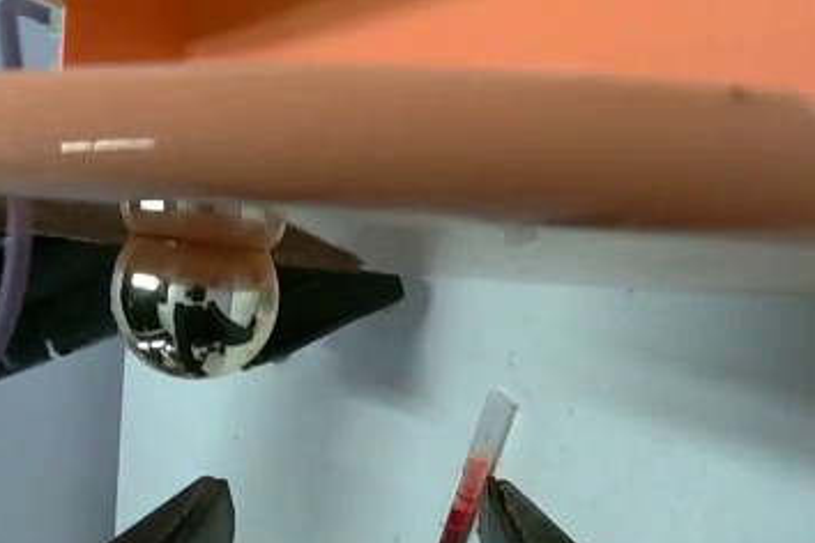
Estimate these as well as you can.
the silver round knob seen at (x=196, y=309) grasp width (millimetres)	22
